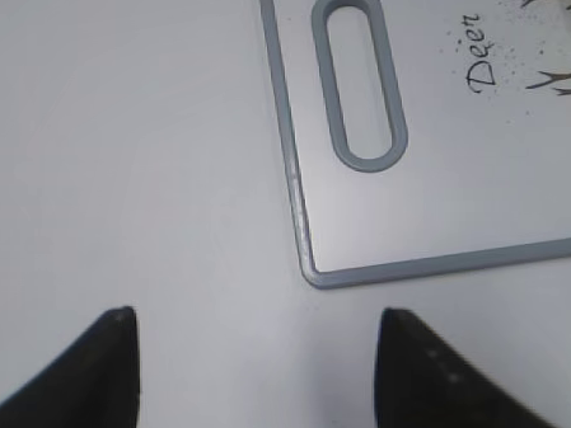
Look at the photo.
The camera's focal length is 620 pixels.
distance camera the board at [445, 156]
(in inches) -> 13.4 inches
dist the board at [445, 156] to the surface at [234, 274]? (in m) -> 0.131 meters
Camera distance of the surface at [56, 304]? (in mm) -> 352 millimeters
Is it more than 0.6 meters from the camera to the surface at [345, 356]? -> no
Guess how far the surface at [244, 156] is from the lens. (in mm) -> 357 millimeters
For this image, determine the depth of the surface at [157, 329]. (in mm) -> 344 millimeters
